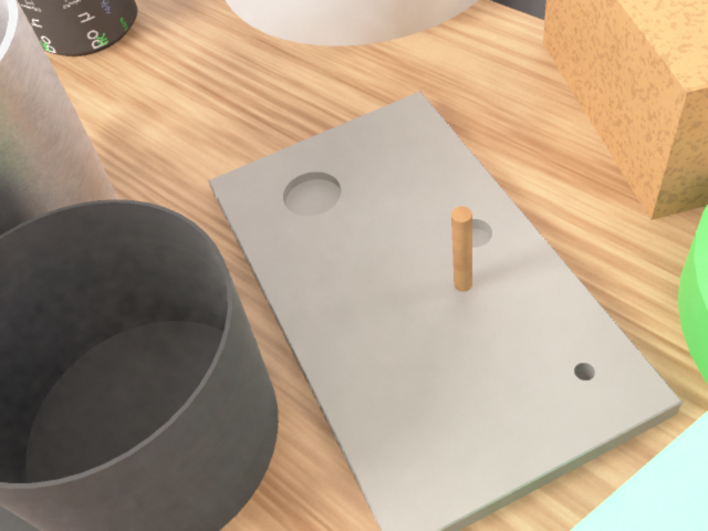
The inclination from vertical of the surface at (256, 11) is 16 deg.
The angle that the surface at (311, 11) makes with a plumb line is 13 deg.
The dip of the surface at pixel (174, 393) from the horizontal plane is 0 deg.
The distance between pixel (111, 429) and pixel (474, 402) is 4.6 inches.
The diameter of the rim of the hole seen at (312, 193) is 0.9 inches.
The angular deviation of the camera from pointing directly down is 37 deg.
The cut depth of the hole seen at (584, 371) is 0.3 inches.
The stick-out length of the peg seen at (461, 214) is 1.4 inches.
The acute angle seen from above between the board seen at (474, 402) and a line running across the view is 65 deg.
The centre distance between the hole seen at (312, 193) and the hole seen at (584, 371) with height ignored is 4.7 inches.
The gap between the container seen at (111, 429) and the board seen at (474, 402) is 0.4 inches.
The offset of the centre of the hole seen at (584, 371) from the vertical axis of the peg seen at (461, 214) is 1.9 inches.
